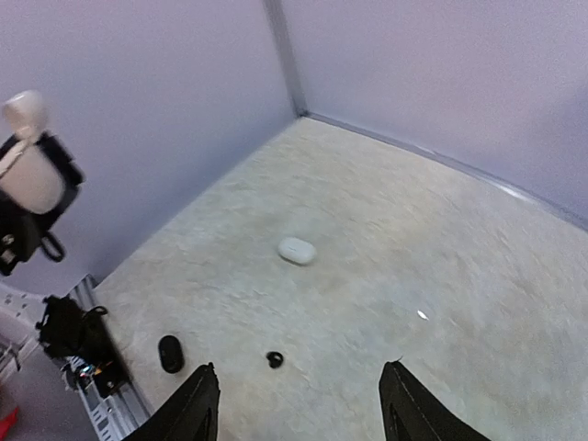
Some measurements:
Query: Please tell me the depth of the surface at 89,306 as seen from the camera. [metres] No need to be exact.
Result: Around 0.56 m
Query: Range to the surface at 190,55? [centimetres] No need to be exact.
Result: Around 60 cm
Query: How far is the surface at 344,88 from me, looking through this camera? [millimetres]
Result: Around 712 mm
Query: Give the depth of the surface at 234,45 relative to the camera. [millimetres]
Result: Around 661 mm
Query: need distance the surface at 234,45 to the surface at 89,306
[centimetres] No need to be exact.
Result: Around 68 cm
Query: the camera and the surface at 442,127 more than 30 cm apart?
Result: Yes
